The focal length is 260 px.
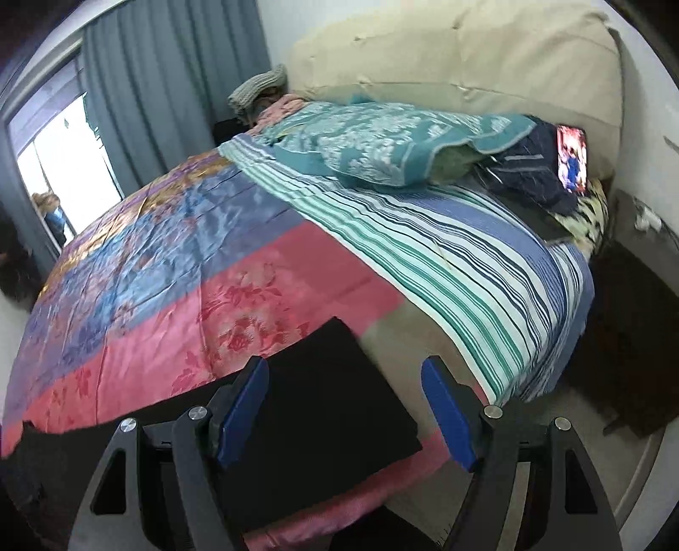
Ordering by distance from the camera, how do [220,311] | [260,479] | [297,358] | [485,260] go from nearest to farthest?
[260,479] → [297,358] → [485,260] → [220,311]

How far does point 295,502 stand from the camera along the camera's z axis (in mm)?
148

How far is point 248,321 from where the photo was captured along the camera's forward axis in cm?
29.0

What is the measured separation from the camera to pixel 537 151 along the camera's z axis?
0.35 metres

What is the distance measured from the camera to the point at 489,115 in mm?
429

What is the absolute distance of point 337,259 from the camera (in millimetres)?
334

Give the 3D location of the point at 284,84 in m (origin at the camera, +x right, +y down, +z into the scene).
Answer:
(-0.483, -1.739, 1.645)

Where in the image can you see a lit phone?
[572, 159]

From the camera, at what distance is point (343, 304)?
27.7 cm

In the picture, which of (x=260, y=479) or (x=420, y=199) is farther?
(x=420, y=199)

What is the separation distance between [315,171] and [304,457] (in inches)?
21.79

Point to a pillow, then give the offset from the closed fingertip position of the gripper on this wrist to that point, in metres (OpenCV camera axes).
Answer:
(382, 144), offset (0.065, -0.280, 0.253)

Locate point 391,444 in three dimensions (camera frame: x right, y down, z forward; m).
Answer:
(0.035, 0.111, 0.164)

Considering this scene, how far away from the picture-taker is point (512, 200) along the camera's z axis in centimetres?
33.9

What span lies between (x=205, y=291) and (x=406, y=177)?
358 millimetres

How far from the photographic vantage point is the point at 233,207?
555 mm

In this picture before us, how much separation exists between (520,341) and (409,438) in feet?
0.50

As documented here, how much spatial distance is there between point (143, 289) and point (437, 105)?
0.87 metres

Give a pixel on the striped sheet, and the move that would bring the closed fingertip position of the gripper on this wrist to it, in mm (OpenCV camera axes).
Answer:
(446, 263), offset (116, -69, 152)

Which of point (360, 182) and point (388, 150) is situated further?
point (360, 182)
